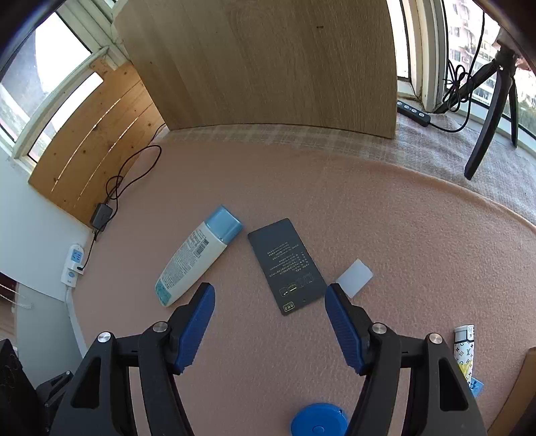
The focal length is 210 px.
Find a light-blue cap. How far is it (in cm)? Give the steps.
Location: (224, 224)
Opposite edges: (214, 234), (232, 215)
Span in pixels = sqrt((232 - 214)^2 + (234 - 215)^2) = 26 px
True span: about 2.9 cm
Distance from the camera = focal length * true span / span in pixels = 210 * 2.9 / 26 = 23.4 cm
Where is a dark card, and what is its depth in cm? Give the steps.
Location: (286, 266)
Opposite edges: (264, 275), (309, 254)
Span in pixels = sqrt((309 - 264)^2 + (275 - 254)^2) = 50 px
True span: about 4.9 cm
Distance from the camera = focal length * true span / span in pixels = 210 * 4.9 / 50 = 20.6 cm
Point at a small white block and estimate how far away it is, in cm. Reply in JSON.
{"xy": [354, 277], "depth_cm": 16.3}
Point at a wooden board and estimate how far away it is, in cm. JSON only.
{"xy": [261, 64], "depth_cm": 22.3}
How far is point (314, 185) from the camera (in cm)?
23.1
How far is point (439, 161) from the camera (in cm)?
18.0
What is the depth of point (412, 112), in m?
0.213
